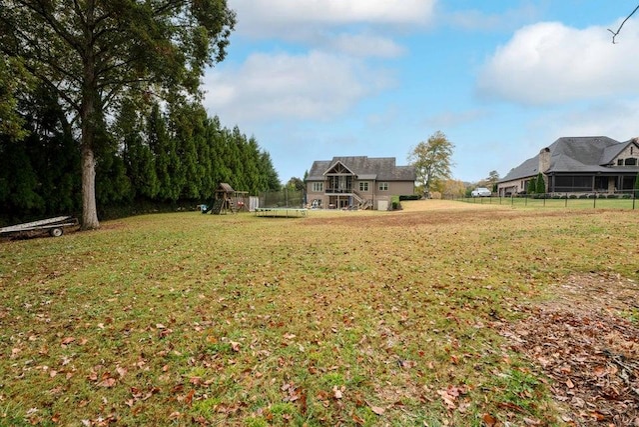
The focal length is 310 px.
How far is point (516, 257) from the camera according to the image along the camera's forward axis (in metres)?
8.03

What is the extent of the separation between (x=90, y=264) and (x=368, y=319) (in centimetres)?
764

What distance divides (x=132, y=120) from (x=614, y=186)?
163 feet

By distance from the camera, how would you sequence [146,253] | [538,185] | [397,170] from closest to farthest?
1. [146,253]
2. [538,185]
3. [397,170]

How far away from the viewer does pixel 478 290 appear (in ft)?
19.2

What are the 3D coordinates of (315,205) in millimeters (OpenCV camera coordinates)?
(-667, -1186, 46406)

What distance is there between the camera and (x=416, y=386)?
3.34 metres

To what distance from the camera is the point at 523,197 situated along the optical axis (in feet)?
121

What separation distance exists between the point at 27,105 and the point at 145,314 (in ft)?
62.9

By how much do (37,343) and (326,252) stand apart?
6601mm

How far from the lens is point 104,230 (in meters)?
15.3

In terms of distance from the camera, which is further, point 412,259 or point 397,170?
point 397,170

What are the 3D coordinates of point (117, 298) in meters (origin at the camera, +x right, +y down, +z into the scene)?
(-3.72, 1.56, 5.75)

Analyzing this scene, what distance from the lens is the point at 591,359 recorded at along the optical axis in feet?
11.9

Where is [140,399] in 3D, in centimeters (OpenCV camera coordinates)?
(-183, 189, 319)

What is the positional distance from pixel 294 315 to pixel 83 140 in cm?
1651

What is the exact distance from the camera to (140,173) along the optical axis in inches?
989

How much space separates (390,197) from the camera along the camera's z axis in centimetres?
4447

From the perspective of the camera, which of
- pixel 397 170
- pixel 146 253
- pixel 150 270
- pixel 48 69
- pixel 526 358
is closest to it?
pixel 526 358

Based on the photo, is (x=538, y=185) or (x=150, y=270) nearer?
(x=150, y=270)

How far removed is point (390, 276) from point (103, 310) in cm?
545

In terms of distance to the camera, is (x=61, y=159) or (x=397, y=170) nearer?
(x=61, y=159)

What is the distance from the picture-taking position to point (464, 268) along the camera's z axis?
726cm
